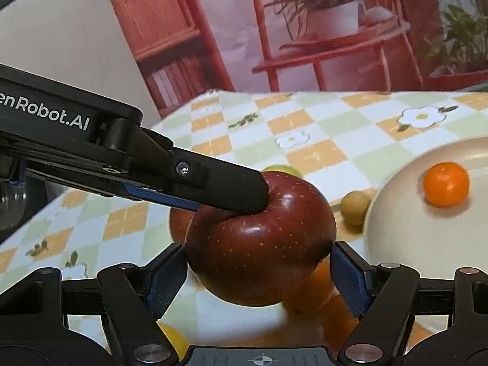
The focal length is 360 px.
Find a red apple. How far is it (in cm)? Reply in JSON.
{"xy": [255, 260], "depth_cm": 12.5}
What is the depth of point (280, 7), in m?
0.854
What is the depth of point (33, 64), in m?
1.111
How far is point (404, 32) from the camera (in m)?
0.910
